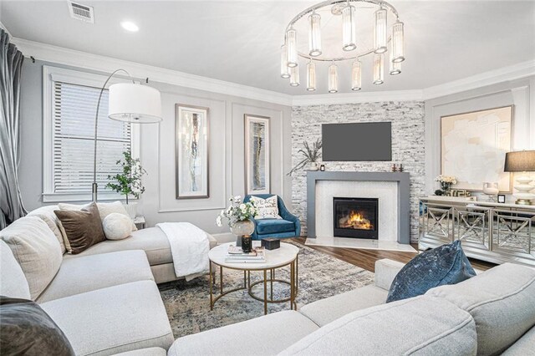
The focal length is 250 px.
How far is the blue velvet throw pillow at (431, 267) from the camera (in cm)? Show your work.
Opposite edges: (386, 300), (475, 271)
Real span: about 39.4 cm
Span in the image = sqrt((475 - 386)^2 + (300 - 271)^2) = 94 px
Depth = focal length * real span / span in the image = 250 * 39.4 / 94 = 104.8 cm
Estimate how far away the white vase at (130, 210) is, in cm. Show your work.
Opposite edges: (132, 201), (132, 219)
Real span: about 23.6 cm
Span in the image = 219 - 201 = 18 px
Depth = focal length * real span / span in the image = 250 * 23.6 / 18 = 327.8 cm
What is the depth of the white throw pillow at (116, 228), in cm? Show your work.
Opposite edges: (102, 224), (133, 224)
Real span: about 31.4 cm
Span in the image = 133 - 102 = 31 px
Depth = focal length * real span / span in the image = 250 * 31.4 / 31 = 253.2 cm
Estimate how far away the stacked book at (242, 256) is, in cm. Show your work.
Opposite edges: (226, 255), (265, 255)
Real span: about 32.1 cm
Span in the image = 265 - 226 = 39 px
Depth = focal length * real span / span in the image = 250 * 32.1 / 39 = 205.8 cm
